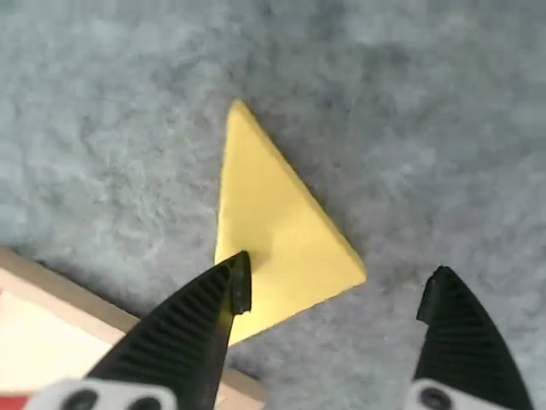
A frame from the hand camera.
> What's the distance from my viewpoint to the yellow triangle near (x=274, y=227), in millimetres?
Around 122 millimetres.
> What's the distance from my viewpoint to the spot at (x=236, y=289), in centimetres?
Around 11.3 centimetres.
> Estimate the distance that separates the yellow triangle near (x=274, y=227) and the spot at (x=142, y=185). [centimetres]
Around 4.3 centimetres.
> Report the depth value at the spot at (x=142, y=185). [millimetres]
Around 121 millimetres.
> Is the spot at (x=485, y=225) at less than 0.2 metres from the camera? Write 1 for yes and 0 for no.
1
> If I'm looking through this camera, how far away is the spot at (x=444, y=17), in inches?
Around 3.6 inches.
